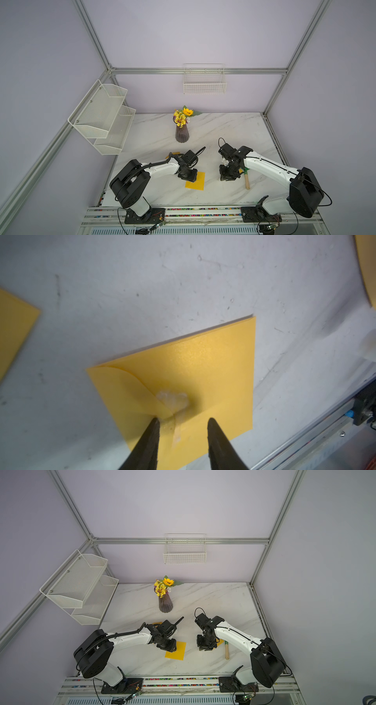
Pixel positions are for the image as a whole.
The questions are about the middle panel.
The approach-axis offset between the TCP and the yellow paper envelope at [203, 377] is 1.7 centimeters.
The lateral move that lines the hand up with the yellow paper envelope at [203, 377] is 1.3 centimeters to the right.
